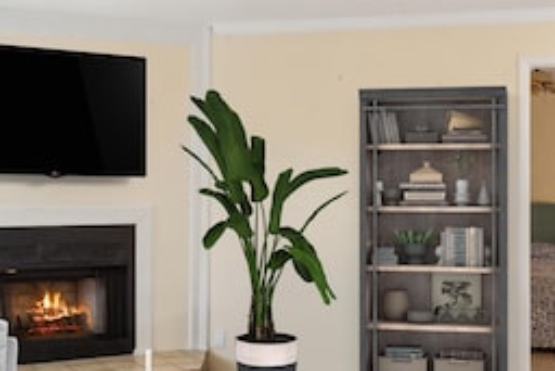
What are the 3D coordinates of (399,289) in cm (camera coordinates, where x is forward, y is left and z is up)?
(620, -81, -69)

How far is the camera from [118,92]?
241 inches

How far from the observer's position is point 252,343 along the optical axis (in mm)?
5542

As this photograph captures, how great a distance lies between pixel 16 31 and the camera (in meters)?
5.92

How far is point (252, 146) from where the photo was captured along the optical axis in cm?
548

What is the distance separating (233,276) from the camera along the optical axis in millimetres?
6375

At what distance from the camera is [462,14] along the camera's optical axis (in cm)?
602

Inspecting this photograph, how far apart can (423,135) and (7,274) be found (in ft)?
9.28

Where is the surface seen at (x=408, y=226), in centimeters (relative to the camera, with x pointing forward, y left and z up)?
(624, -87, -27)

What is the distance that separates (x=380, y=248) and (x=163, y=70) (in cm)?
189

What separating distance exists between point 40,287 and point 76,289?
246 mm

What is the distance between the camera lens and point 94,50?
20.1 ft

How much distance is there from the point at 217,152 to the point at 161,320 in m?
1.48

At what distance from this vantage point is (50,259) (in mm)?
5996

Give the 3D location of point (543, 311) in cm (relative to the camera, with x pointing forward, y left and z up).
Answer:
(738, -207, -98)

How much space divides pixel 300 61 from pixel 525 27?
146 cm

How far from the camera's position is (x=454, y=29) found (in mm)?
6088

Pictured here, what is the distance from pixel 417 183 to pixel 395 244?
430 millimetres
